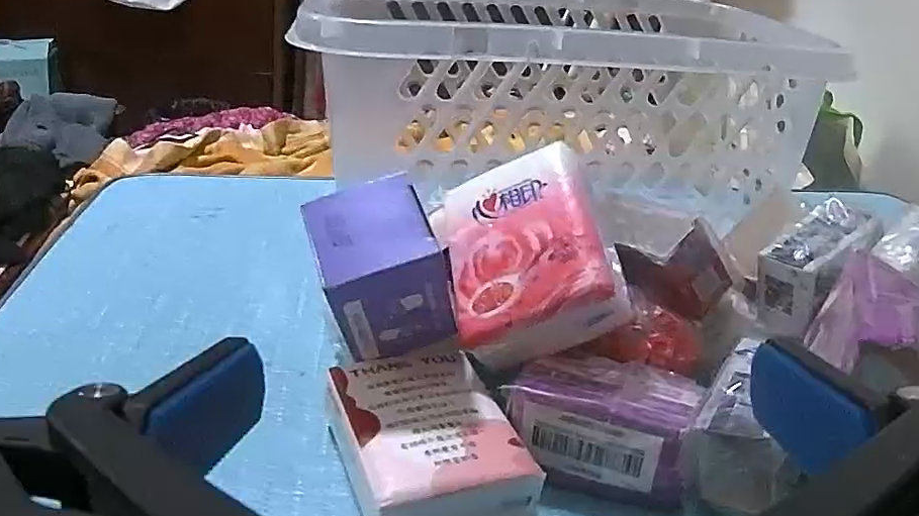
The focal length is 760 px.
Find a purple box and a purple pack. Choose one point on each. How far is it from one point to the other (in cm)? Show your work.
Purple box: at (380, 264), depth ≈ 22.7 cm
Purple pack: at (598, 430), depth ≈ 22.3 cm
Difference across the image ≈ 8.5 cm
Depth difference = 22.7 − 22.3 = 0.4 cm
Distance = √(difference across the image² + depth difference²) = √(8.5² + 0.4²) = 8.5 cm
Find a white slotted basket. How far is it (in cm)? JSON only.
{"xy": [566, 93], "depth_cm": 33.4}
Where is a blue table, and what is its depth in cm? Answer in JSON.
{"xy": [152, 264], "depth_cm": 35.3}
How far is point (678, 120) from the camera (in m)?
0.351
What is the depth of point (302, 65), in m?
2.518
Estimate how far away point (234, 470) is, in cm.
22.6
